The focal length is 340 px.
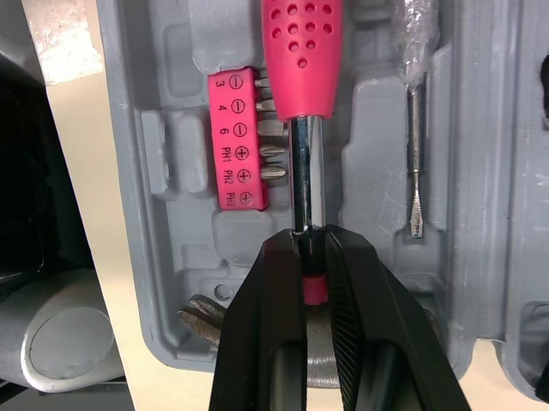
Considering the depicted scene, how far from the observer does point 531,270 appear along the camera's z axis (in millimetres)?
106

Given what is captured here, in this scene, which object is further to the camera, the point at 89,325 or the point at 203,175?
the point at 89,325

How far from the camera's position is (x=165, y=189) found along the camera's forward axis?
0.128 metres

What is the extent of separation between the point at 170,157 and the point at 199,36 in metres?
0.044

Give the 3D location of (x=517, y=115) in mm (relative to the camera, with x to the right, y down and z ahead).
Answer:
(70, -27, 97)

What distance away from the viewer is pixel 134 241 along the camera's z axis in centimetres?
13.0

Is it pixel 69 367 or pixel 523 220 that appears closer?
pixel 523 220

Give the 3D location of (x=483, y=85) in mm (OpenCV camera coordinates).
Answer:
(60, -36, 96)

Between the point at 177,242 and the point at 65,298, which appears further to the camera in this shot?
the point at 65,298

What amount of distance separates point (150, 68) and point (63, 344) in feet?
0.738

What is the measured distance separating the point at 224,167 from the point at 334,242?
5.2 cm

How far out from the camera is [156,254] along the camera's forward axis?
0.438 feet

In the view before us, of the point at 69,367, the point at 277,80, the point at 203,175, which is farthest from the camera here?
the point at 69,367

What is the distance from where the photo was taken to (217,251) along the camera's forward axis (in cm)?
12.9

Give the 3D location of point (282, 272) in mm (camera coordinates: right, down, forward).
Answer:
(1, 14, 73)

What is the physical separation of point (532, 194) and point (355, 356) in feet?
0.262

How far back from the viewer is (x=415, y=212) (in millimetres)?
111

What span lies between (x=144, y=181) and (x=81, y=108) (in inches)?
2.11

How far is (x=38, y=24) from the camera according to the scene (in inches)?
5.71

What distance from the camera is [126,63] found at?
0.387 feet

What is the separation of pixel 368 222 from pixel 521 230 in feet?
0.151

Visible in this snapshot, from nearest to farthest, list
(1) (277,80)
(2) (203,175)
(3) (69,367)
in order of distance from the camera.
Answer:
1. (1) (277,80)
2. (2) (203,175)
3. (3) (69,367)

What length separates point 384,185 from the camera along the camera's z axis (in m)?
0.111
